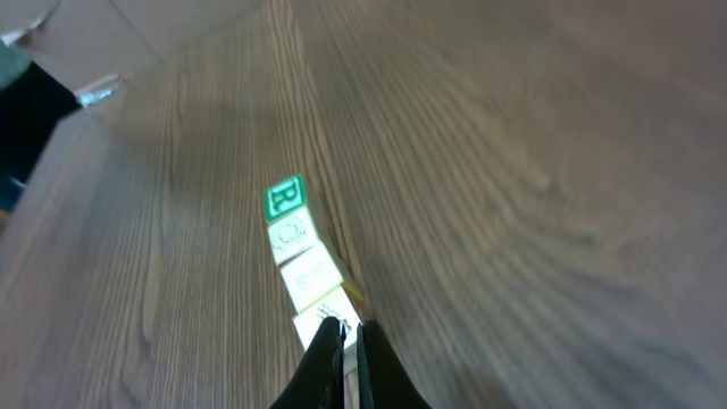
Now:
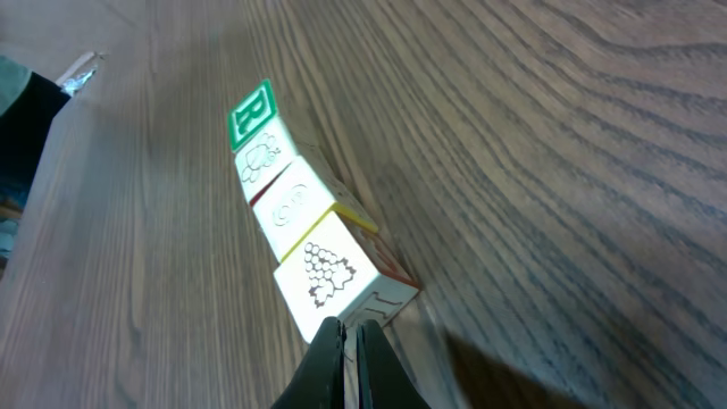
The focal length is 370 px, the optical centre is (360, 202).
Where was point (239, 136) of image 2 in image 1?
[273, 212]
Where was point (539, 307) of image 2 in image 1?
[455, 368]
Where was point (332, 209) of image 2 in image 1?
[340, 285]
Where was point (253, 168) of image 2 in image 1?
[284, 241]
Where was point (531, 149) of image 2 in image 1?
[467, 268]
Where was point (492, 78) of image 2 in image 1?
[452, 214]
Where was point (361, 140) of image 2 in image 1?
[359, 231]
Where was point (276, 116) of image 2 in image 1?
[305, 206]
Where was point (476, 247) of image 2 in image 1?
[425, 324]
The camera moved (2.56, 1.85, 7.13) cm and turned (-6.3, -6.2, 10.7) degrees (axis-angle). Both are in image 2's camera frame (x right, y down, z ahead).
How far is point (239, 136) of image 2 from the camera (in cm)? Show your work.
Match in image 1: (273, 212)
Lens distortion: small
With the camera's turn undone = (273, 212) rotated by (6.3, 6.2, -10.7) degrees = (314, 184)
Disparity in x = 314 − 239 = 75 px
Pixels from centre = 314 − 360 = -46 px
Depth = (focal length × move right − pixels from centre × move ahead) / disparity = (370 × 2.56 − (-46) × 7.13) / 75 = (947.2 − (-327.98)) / 75 = 1275.18 / 75 = 17.0 cm
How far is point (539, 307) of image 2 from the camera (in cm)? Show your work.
Match in image 1: (455, 368)
Lens distortion: small
With the camera's turn undone = (455, 368) rotated by (6.3, 6.2, -10.7) degrees = (520, 303)
Disparity in x = 520 − 539 = -19 px
Pixels from centre = 520 − 360 = 160 px
Depth = (focal length × move right − pixels from centre × move ahead) / disparity = (370 × 2.56 − 160 × 7.13) / (-19) = (947.2 − 1140.8) / (-19) = -193.6 / (-19) = 10.2 cm
